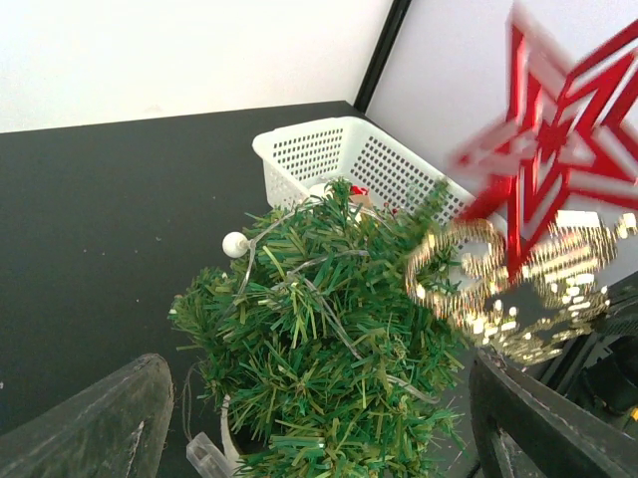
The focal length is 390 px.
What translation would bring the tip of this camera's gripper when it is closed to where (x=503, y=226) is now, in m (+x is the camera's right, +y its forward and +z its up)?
(0.059, 0.032, 0.038)

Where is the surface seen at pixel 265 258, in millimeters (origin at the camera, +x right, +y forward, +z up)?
(-30, 212, -9)

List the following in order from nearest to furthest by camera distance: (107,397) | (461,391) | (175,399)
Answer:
1. (107,397)
2. (175,399)
3. (461,391)

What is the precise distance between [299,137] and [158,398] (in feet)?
1.859

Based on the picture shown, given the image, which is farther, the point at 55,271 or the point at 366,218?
the point at 55,271

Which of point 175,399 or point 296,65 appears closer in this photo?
point 175,399

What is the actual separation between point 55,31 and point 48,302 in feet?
1.219

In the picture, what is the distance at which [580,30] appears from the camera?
27.09 inches

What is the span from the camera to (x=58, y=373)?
0.360 meters

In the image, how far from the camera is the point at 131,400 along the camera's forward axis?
0.077 m

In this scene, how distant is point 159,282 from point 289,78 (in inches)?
22.63

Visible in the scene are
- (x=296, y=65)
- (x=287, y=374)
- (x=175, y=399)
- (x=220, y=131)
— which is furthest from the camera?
(x=296, y=65)

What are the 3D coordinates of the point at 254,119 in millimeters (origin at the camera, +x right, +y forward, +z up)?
(-136, 805, 253)

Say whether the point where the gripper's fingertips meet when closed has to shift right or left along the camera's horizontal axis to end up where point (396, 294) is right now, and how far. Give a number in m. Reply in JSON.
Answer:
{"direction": "right", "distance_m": 0.034}

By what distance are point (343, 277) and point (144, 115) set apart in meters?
0.639

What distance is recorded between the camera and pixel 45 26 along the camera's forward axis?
50.9cm

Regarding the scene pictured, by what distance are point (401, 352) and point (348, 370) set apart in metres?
0.025

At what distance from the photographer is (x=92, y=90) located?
1.971 feet

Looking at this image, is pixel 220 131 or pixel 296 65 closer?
pixel 220 131

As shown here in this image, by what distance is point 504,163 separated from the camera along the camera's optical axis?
0.127m

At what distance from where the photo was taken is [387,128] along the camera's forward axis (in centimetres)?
104.0

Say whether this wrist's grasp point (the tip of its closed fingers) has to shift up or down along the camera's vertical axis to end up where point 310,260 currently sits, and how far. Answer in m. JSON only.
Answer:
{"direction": "up", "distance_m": 0.023}

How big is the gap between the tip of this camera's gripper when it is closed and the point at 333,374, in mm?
79

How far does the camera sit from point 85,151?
58.2 cm

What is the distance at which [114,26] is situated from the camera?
1.839ft

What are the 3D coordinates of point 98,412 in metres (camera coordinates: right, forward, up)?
(-0.038, 0.066, -0.029)

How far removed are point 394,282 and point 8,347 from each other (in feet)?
1.254
